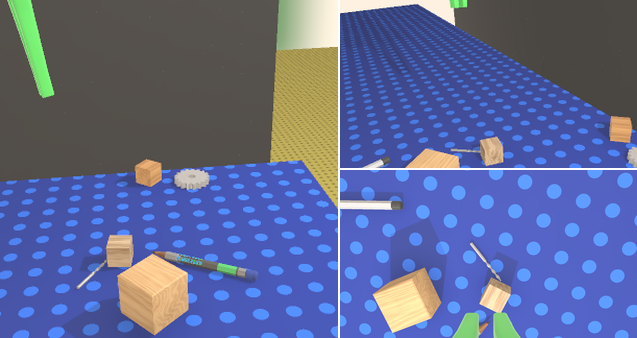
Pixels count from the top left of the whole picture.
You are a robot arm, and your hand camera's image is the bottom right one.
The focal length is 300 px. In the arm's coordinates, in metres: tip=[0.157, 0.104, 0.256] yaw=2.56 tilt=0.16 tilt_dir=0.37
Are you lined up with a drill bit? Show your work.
Drill bit: pixel (484, 260)
Where the gripper would land: (502, 245)
Error right in the image ≈ -0.023 m
Error up in the image ≈ -0.020 m
Image right, in the arm's axes = (cos(yaw), sin(yaw)) = (cos(2.56), sin(2.56)) = (-0.836, 0.549)
Image up, in the arm's axes = (-sin(yaw), cos(yaw)) = (-0.549, -0.836)
Move = error right * image right + error up * image up = -0.023 * (-0.836, 0.549) + (-0.020) * (-0.549, -0.836) = (0.030, 0.004) m
Target = tip + move = (0.157, 0.104) + (0.030, 0.004) = (0.187, 0.108) m
Length of the move = sqrt(0.030^2 + 0.004^2) = 0.030 m
Lined up (within 0.02 m)? 0.030 >= 0.02, so no
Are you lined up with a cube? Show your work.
Cube: pixel (495, 295)
Where the gripper would land: (502, 245)
Error right in the image ≈ -0.007 m
Error up in the image ≈ -0.058 m
Image right, in the arm's axes = (cos(yaw), sin(yaw)) = (cos(2.56), sin(2.56)) = (-0.836, 0.549)
Image up, in the arm's axes = (-sin(yaw), cos(yaw)) = (-0.549, -0.836)
Move = error right * image right + error up * image up = -0.007 * (-0.836, 0.549) + (-0.058) * (-0.549, -0.836) = (0.038, 0.045) m
Target = tip + move = (0.157, 0.104) + (0.038, 0.045) = (0.195, 0.149) m
Length of the move = sqrt(0.038^2 + 0.045^2) = 0.059 m
Lined up (within 0.02 m)? 0.059 >= 0.02, so no
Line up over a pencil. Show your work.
Pencil: pixel (371, 205)
Where the gripper would land: (502, 245)
Error right in the image ≈ -0.164 m
Error up in the image ≈ 0.050 m
Image right, in the arm's axes = (cos(yaw), sin(yaw)) = (cos(2.56), sin(2.56)) = (-0.836, 0.549)
Image up, in the arm's axes = (-sin(yaw), cos(yaw)) = (-0.549, -0.836)
Move = error right * image right + error up * image up = -0.164 * (-0.836, 0.549) + 0.050 * (-0.549, -0.836) = (0.110, -0.132) m
Target = tip + move = (0.157, 0.104) + (0.110, -0.132) = (0.267, -0.028) m
Length of the move = sqrt(0.110^2 + (-0.132)^2) = 0.172 m
Already lined up (within 0.02 m)? 0.172 >= 0.02, so no
